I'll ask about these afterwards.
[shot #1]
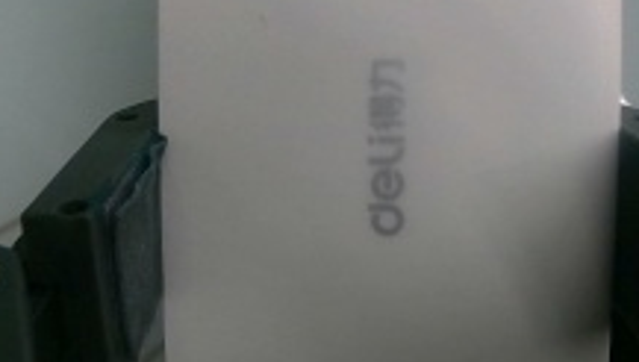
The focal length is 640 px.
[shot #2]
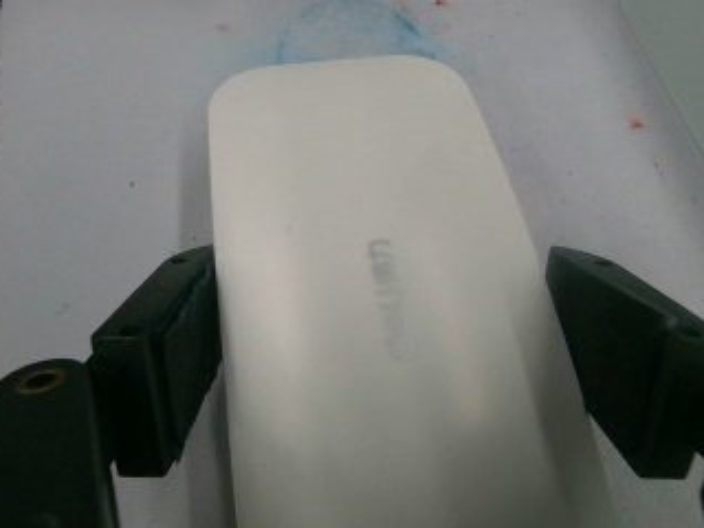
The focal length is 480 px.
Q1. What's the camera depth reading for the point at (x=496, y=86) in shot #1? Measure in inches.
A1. 3.4 in

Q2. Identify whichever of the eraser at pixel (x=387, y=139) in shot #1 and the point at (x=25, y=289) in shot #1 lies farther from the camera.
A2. the eraser at pixel (x=387, y=139) in shot #1

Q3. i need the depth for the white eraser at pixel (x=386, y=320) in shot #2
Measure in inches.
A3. 3.2 in

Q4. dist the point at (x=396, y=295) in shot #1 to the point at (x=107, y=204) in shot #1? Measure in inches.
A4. 1.6 in

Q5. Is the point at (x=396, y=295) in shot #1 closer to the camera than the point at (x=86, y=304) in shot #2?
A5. yes

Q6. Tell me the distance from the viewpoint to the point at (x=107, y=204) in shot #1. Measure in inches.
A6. 2.8 in

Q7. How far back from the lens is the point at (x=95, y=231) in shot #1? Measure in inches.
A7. 2.7 in

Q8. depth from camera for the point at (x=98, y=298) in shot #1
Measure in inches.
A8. 2.8 in

